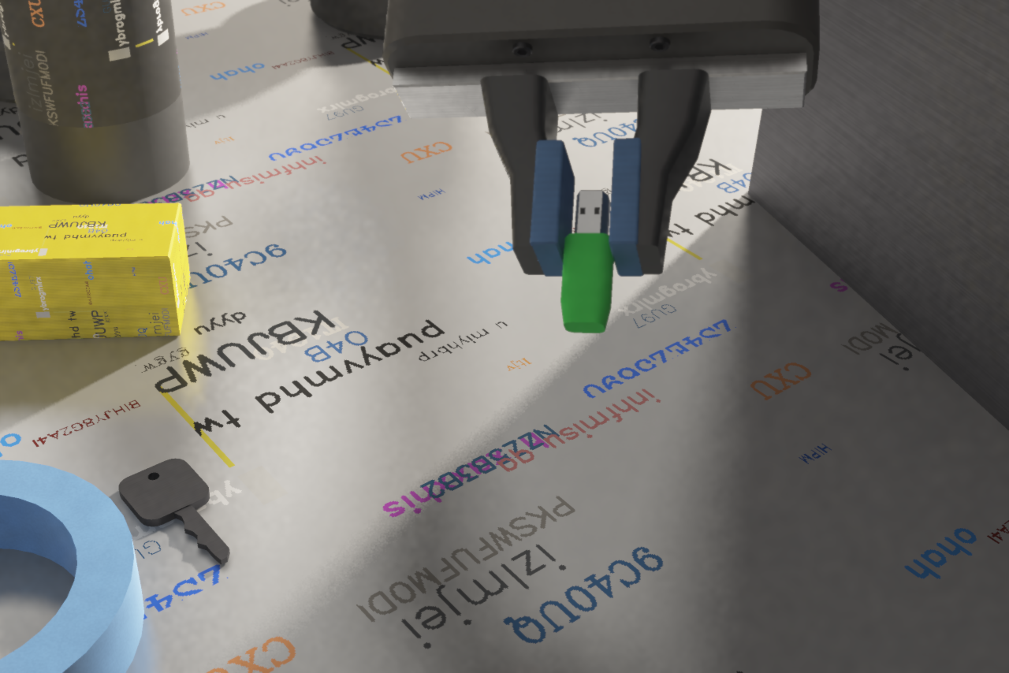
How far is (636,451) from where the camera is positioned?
46.6cm

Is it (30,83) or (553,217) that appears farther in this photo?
(30,83)

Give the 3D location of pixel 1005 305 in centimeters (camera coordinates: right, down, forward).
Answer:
(18.7, -1.2, 47.3)

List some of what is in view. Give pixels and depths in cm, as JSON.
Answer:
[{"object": "plug", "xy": [588, 266], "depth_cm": 30.5}]

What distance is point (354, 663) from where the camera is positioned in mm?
381

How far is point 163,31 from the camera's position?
22.73 inches

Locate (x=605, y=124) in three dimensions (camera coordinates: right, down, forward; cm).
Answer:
(5.4, -11.5, 68.9)

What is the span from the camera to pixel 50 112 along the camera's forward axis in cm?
57.2

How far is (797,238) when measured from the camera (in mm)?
596

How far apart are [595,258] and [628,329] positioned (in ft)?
0.74

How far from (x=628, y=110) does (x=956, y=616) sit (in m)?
0.20

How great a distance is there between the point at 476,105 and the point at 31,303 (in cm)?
24.6

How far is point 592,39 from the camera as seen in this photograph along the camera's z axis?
0.31 m

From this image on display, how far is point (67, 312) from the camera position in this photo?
0.50 meters

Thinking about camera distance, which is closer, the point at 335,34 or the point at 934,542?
the point at 934,542

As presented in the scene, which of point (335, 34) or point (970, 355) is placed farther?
point (335, 34)

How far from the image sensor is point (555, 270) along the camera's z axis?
0.32 m

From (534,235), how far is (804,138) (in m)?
0.31
